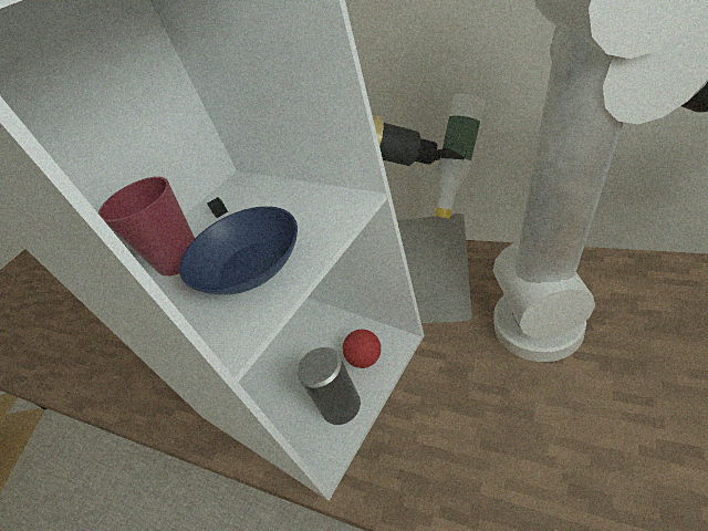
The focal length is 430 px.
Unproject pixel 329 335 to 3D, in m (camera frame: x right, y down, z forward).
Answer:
(-0.047, 0.131, 0.796)

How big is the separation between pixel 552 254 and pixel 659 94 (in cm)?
20.9

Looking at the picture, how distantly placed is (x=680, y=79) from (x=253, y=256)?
46.8 cm

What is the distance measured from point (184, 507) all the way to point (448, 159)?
1.398 meters

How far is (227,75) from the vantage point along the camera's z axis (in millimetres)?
545

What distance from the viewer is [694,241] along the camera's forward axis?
3.275ft

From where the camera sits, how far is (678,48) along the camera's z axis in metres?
0.378

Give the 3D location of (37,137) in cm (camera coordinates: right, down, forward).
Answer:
(-34.5, -13.9, 46.3)

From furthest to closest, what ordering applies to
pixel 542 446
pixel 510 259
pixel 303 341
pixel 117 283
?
pixel 303 341, pixel 510 259, pixel 542 446, pixel 117 283

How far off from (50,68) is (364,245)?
1.408 feet

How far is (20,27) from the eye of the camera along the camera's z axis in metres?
0.431

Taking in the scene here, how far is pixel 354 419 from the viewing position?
66.3 cm

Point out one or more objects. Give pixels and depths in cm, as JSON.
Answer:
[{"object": "can", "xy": [329, 385], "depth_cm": 58.6}, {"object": "cup", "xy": [152, 225], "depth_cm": 47.1}, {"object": "bottle", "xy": [459, 144], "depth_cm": 80.4}, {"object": "bowl", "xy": [239, 251], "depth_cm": 52.2}]

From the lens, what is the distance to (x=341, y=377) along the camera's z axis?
0.600 m

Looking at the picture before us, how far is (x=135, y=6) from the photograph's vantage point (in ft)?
1.686

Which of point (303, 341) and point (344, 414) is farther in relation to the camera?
point (303, 341)

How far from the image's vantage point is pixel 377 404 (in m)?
0.672

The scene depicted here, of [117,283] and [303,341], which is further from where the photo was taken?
[303,341]
